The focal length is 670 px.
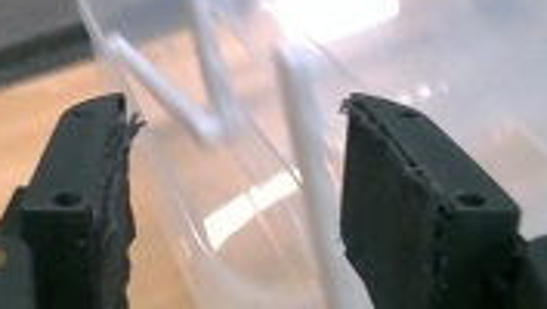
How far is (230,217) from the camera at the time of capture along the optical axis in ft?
1.190

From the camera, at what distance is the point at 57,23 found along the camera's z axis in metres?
1.453

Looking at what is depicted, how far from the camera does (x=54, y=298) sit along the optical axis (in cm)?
7.4

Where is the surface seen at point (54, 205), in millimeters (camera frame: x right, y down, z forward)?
(-24, 6, 72)

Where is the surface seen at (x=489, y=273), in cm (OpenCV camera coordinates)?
(2.3, 1.3, 8.0)

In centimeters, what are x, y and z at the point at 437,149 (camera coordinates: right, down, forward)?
(2.0, -0.1, 8.9)

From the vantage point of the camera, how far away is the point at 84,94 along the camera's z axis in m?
0.429

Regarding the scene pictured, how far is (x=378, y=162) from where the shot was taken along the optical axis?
94 millimetres

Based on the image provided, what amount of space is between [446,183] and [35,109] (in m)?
0.380

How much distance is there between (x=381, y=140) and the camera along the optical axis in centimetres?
9.3

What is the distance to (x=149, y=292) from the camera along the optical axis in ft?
1.103

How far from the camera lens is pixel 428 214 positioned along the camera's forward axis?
0.265 ft

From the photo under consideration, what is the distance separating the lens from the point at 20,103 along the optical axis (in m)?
0.420
